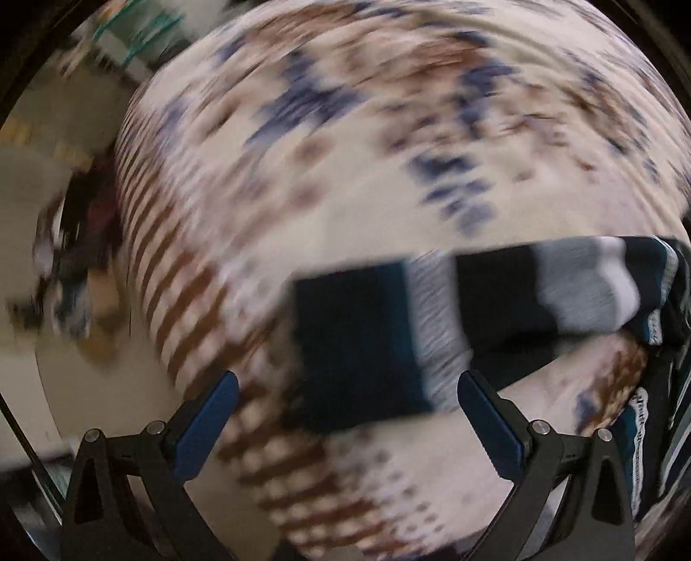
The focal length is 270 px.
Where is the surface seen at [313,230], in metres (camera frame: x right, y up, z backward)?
(-0.022, 0.044, -0.179)

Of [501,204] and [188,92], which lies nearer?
[501,204]

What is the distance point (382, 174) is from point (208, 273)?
0.491ft

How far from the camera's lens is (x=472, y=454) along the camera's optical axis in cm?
15.4

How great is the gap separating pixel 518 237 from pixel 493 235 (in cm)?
2.3

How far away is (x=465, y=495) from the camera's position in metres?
0.150

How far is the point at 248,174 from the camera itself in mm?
191

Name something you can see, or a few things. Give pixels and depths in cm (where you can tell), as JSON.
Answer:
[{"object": "floral blanket", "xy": [345, 150], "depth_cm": 18.3}, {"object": "striped sweater", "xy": [539, 293]}]

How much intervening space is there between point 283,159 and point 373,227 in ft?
0.309

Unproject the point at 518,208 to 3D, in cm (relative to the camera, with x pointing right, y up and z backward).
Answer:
(13.1, 6.5, -16.5)

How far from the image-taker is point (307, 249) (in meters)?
0.178

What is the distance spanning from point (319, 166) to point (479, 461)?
255 millimetres

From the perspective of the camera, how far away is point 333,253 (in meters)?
0.175

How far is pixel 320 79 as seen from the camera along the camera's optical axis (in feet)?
0.648

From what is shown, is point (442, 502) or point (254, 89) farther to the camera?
point (254, 89)

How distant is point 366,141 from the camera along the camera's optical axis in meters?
0.183

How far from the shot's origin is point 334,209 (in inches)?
7.03
